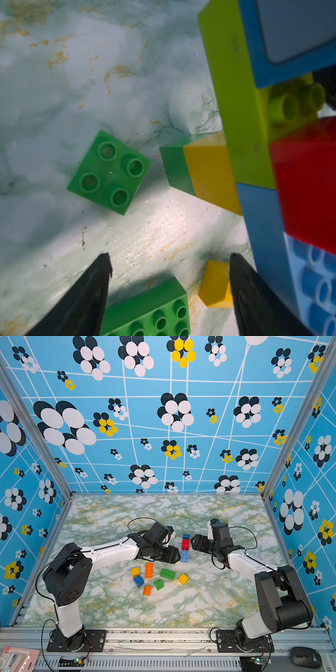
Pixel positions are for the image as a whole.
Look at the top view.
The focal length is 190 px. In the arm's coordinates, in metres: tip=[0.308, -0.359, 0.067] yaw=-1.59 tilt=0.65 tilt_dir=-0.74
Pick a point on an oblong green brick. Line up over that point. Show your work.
Oblong green brick: at (150, 312)
Spot straight below the gripper: (135, 230)
Offset right in the image ≈ 0.005 m
Offset up in the image ≈ -0.048 m
Image right, in the arm's axes = (cos(yaw), sin(yaw)) = (cos(-1.59), sin(-1.59)) = (-0.019, -1.000)
Image up, in the arm's axes = (-sin(yaw), cos(yaw)) = (1.000, -0.019)
Move = offset right * image right + offset up * image up = 0.005 * (-0.019, -1.000) + (-0.048) * (1.000, -0.019) = (-0.048, -0.004) m
Goal = tip + move = (0.308, -0.359) + (-0.048, -0.004) = (0.260, -0.363) m
Distance to move = sqrt((-0.048)^2 + (-0.004)^2) = 0.048 m
Lined up before moving (within 0.02 m)? 0.048 >= 0.02, so no
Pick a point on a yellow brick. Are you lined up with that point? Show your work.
Yellow brick: at (208, 173)
Spot straight below the gripper: (135, 230)
Offset right in the image ≈ 0.021 m
Offset up in the image ≈ 0.043 m
Image right, in the arm's axes = (cos(yaw), sin(yaw)) = (cos(-1.59), sin(-1.59)) = (-0.019, -1.000)
Image up, in the arm's axes = (-sin(yaw), cos(yaw)) = (1.000, -0.019)
Move = offset right * image right + offset up * image up = 0.021 * (-0.019, -1.000) + 0.043 * (1.000, -0.019) = (0.043, -0.022) m
Goal = tip + move = (0.308, -0.359) + (0.043, -0.022) = (0.351, -0.381) m
Distance to move = sqrt(0.043^2 + (-0.022)^2) = 0.048 m
Lined up (within 0.02 m)? 0.048 >= 0.02, so no
